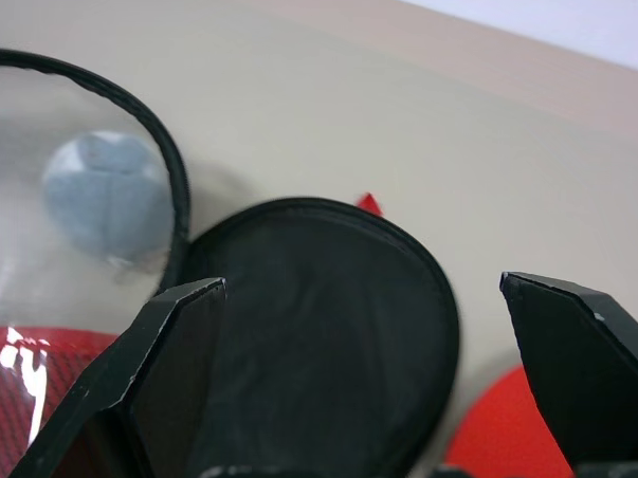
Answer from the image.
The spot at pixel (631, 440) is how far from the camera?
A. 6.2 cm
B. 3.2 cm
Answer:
A
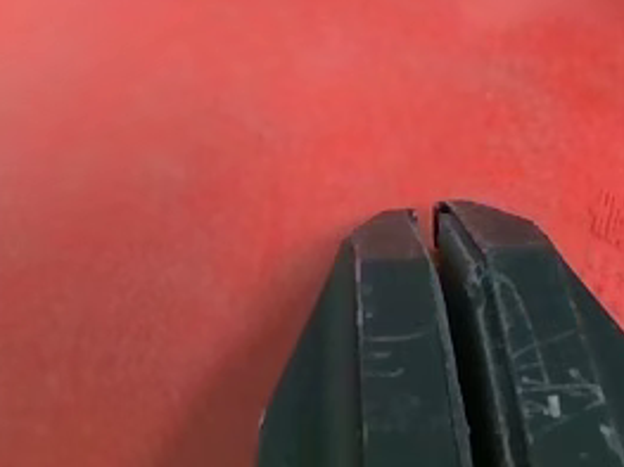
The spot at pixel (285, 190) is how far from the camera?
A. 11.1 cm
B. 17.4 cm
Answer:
A
